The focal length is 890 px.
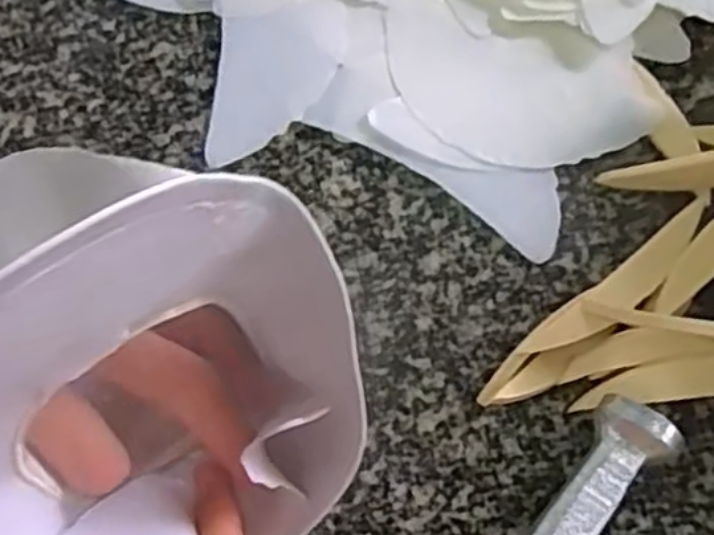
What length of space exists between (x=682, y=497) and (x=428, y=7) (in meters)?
0.216

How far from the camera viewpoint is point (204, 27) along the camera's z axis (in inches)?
15.02

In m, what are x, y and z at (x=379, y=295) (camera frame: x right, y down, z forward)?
(0.008, 0.011, 0.337)

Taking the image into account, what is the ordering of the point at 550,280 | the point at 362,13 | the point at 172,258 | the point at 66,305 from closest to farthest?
the point at 66,305, the point at 172,258, the point at 550,280, the point at 362,13

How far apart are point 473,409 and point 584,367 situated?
42 mm

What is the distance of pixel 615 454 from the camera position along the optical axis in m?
0.290

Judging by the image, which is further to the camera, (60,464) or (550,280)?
(550,280)

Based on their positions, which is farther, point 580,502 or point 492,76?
point 492,76

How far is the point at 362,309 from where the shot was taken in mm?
336

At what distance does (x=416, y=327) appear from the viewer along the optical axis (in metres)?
0.333

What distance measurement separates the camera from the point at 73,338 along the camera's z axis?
0.673 feet

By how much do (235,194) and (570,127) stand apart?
18.8 centimetres

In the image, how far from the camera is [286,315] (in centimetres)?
25.2

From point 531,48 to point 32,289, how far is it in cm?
25.5

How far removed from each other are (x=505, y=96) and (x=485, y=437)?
0.137 m

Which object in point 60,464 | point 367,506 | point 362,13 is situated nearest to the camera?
point 60,464

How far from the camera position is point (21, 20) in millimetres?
385

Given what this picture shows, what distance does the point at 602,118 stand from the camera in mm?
354

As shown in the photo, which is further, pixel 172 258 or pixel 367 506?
pixel 367 506

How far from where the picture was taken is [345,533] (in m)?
0.304

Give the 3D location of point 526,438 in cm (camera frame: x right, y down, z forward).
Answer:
(6.0, 6.1, 31.7)

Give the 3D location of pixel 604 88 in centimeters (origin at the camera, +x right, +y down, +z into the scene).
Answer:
(9.7, -7.0, 36.0)
